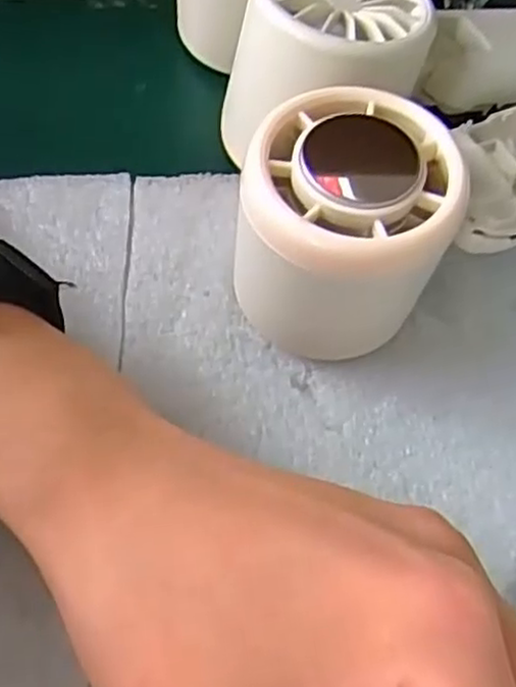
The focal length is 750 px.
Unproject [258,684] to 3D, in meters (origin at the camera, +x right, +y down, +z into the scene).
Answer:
(0.000, 0.061, 0.132)

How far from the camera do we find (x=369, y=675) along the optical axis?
0.433ft

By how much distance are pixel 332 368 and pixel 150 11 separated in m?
0.165

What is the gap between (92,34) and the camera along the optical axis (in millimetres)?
290

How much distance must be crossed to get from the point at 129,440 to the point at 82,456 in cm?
1.1

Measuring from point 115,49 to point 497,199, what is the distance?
157mm

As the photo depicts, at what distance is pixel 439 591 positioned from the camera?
0.135 m

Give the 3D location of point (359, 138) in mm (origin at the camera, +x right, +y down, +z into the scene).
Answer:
(25, -52, 196)

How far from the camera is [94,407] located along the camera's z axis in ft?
0.530

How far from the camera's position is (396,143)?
0.195m

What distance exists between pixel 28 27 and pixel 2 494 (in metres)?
0.212

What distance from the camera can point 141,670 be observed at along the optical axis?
5.30 inches

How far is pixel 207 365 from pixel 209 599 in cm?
9.7

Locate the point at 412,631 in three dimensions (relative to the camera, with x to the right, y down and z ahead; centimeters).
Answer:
(2.7, 5.1, 13.2)

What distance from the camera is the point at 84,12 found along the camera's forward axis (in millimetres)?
293

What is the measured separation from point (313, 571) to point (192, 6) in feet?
0.683

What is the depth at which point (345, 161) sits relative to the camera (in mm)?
198

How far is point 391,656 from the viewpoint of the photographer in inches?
5.17
